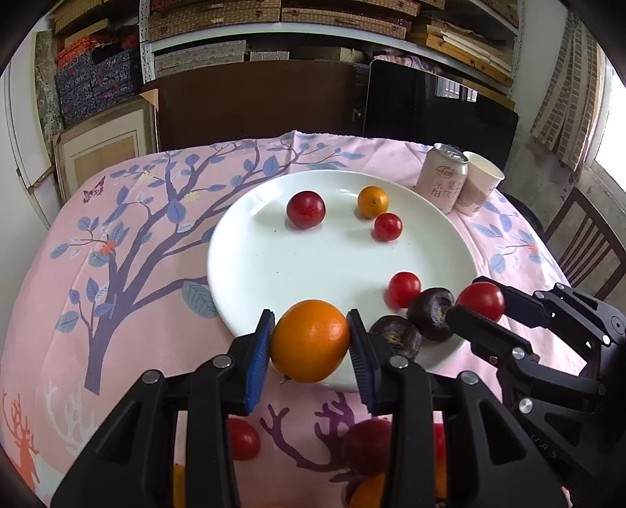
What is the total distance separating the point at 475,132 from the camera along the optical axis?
87.5 cm

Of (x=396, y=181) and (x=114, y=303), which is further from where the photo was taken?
(x=396, y=181)

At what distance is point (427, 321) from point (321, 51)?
1.11 metres

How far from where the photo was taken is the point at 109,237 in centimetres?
23.5

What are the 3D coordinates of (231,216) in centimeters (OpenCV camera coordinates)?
(-7.6, -4.0, 22.5)

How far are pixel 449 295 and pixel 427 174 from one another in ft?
0.62

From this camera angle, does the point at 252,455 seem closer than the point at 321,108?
Yes

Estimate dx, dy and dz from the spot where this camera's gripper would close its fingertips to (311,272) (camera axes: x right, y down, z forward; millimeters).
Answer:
(2, -21, 91)

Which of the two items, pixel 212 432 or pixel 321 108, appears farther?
pixel 321 108

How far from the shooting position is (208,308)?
0.625ft

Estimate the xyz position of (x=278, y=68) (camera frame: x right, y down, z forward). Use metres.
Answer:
(-0.120, -0.733, 0.714)

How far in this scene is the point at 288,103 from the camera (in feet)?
2.70

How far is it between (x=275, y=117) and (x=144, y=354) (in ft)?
3.13

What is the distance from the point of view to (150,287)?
0.20 metres

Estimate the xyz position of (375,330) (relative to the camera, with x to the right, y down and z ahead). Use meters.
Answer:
(0.047, 0.052, 0.161)

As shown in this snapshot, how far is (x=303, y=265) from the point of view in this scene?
22.5 centimetres

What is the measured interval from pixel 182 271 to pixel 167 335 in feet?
0.22

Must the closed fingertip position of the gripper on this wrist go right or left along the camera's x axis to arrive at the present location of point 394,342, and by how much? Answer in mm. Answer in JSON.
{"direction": "right", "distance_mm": 59}

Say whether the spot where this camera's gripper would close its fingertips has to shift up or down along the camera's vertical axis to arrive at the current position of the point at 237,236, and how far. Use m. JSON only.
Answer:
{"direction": "up", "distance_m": 0.055}

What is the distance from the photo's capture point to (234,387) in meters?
0.07

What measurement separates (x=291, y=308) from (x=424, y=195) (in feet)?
0.91

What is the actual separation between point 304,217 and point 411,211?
0.13m

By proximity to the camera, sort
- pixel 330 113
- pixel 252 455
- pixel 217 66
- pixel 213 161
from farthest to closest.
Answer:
pixel 330 113 → pixel 217 66 → pixel 213 161 → pixel 252 455

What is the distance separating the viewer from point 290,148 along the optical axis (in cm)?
37.3

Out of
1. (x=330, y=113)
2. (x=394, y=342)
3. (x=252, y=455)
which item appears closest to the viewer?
(x=252, y=455)

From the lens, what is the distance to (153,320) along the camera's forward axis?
0.17 metres

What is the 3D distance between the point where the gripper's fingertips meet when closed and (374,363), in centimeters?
5.9
